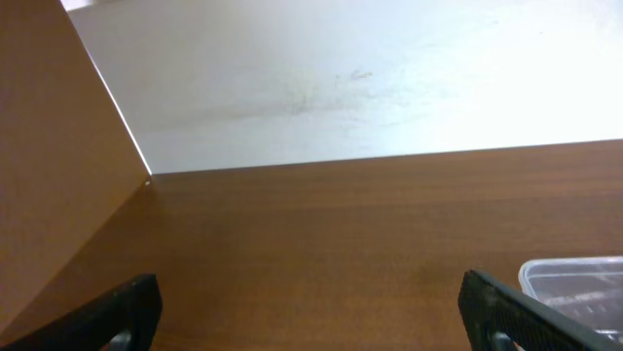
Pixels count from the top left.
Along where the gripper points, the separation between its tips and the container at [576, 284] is 5.5in.
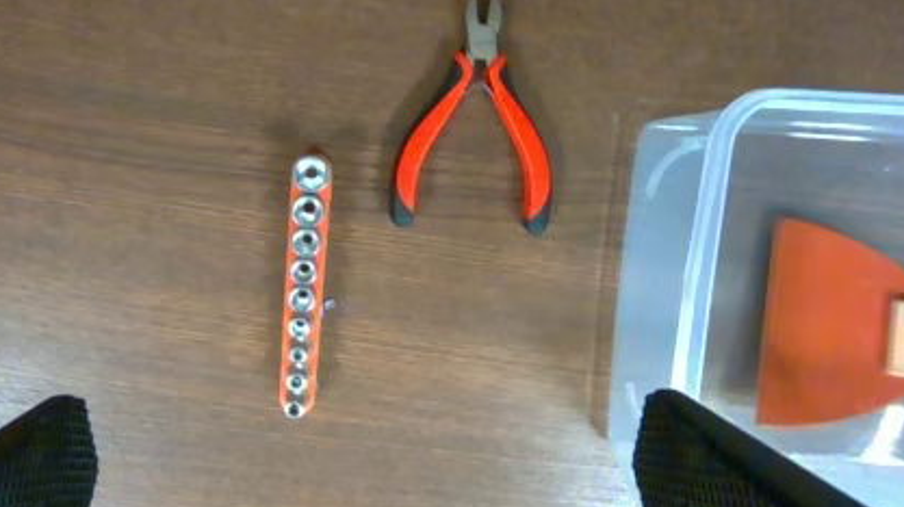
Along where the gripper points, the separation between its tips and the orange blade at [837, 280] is 7.9in.
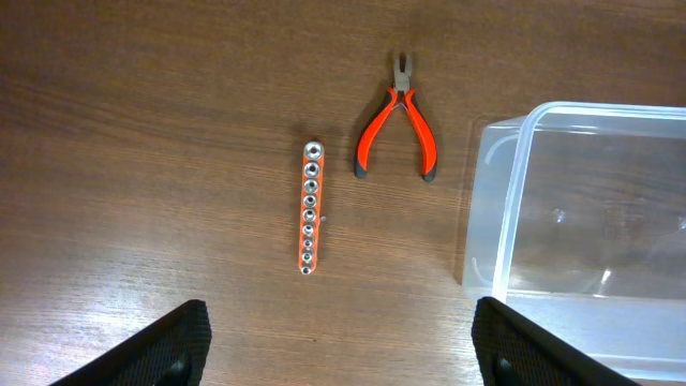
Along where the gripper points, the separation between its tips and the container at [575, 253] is 8.1in.
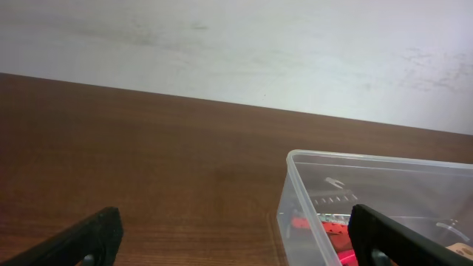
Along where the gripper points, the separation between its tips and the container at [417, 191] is 7.7in.
